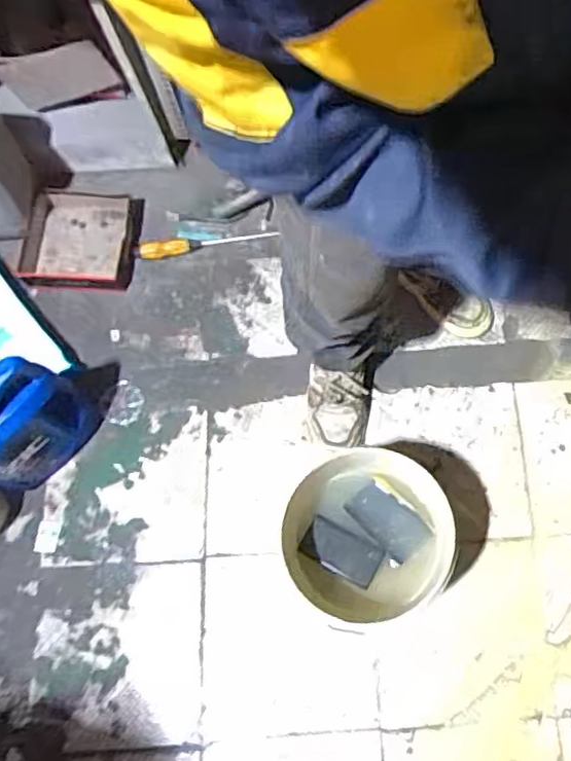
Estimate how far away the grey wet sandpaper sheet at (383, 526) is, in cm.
110.0
